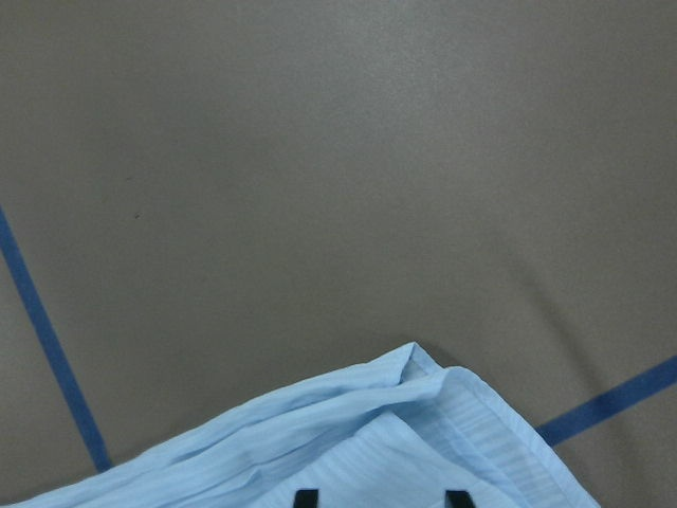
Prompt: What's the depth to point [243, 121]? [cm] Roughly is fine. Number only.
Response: 25

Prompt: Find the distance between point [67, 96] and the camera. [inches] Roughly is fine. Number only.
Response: 11

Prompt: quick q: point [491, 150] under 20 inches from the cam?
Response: Yes.

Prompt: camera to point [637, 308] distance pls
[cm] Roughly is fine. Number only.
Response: 21

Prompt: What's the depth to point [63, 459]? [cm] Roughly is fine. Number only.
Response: 25

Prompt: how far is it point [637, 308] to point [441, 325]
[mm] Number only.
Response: 82

